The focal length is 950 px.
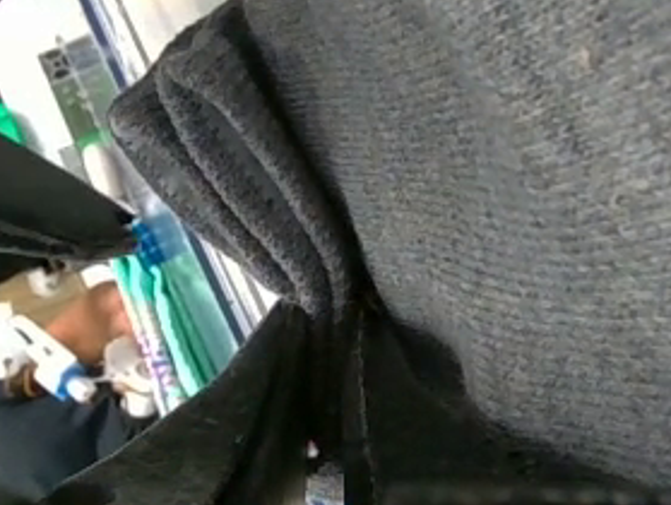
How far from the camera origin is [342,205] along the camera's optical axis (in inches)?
5.31

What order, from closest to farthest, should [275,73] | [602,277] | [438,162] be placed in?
[602,277] → [438,162] → [275,73]

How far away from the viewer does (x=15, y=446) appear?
1.256 metres

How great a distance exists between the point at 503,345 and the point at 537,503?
6.6 centimetres

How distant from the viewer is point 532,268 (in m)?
0.088

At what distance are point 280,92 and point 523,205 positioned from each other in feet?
0.198

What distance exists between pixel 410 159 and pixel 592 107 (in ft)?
0.126

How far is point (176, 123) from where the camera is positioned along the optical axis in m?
0.141

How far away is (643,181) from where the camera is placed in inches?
2.62

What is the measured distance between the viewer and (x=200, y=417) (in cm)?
9.7

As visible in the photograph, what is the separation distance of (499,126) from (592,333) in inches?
0.78

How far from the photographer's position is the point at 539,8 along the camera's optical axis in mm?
69

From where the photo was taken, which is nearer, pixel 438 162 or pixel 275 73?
pixel 438 162

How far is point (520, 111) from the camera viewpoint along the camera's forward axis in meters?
0.079

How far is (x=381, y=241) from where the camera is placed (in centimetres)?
12.4

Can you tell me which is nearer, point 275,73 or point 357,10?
point 357,10

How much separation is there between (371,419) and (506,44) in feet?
0.130

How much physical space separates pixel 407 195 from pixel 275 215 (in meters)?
0.034

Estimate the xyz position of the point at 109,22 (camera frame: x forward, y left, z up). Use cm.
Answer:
(39.4, 9.4, 9.6)

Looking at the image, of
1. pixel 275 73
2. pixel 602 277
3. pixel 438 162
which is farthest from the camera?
pixel 275 73

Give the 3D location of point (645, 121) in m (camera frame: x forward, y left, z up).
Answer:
(0.064, -0.021, 0.009)

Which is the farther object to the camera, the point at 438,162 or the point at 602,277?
the point at 438,162

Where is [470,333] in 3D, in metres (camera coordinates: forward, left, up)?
(0.107, -0.015, -0.009)
